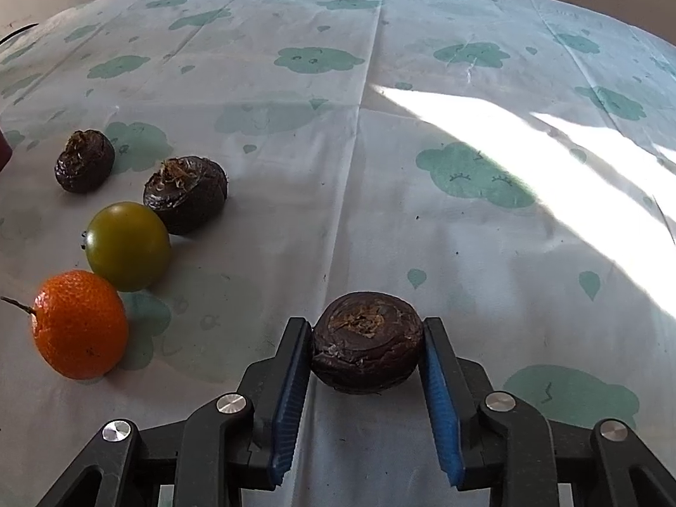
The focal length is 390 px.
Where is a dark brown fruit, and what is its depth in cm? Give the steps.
Location: (367, 338)
Opposite edges: (313, 342), (422, 342)
Apparent size = 422 − 313 = 109 px
Actual size ≈ 3.1 cm
Depth = focal length × actual size / apparent size = 390 × 3.1 / 109 = 11.1 cm
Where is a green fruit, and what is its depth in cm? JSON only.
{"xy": [128, 249], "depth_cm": 12.3}
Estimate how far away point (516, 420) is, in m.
0.07
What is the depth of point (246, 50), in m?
0.28
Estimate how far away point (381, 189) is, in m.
0.18
